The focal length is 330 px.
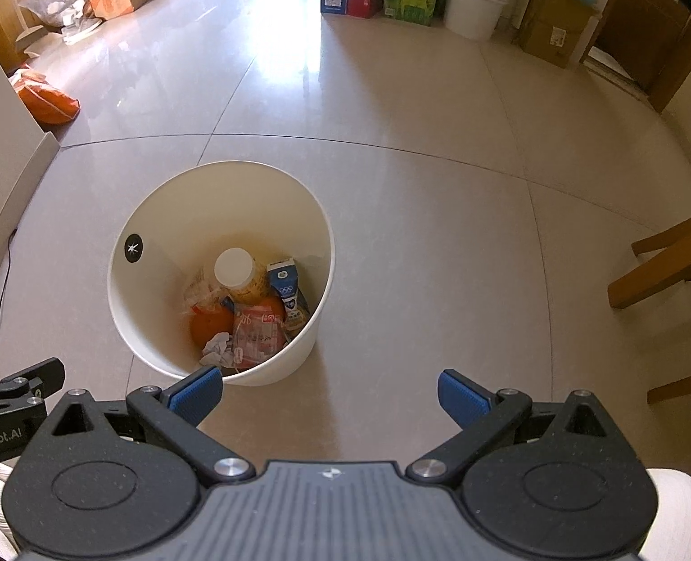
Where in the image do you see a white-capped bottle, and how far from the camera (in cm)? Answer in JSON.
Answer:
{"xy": [236, 269], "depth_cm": 37.4}

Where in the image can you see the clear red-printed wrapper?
(257, 338)

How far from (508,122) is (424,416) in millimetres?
738

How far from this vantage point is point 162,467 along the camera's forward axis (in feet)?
0.161

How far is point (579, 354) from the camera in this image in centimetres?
48.6

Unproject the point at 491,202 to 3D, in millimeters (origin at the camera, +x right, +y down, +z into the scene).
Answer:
(286, -154, 590)

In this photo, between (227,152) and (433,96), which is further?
(433,96)

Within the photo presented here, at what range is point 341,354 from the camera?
17.87 inches

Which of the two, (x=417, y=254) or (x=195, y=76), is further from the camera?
(x=195, y=76)

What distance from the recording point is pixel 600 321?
0.516 meters

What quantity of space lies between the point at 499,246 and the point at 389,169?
0.815ft

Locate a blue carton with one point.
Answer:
(286, 290)

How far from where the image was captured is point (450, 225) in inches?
21.91

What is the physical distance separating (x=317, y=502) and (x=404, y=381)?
1.385 feet

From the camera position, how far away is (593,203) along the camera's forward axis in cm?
64.0

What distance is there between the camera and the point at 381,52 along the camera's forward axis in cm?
77.9

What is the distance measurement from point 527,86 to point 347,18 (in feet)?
2.130

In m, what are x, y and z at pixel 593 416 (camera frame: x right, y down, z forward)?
(0.069, 0.037, 0.065)

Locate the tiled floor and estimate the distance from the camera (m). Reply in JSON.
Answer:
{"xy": [433, 218], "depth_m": 0.557}

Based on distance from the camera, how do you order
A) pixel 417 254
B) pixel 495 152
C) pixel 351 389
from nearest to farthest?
pixel 351 389
pixel 417 254
pixel 495 152

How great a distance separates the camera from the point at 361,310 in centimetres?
48.1

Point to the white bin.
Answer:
(140, 326)
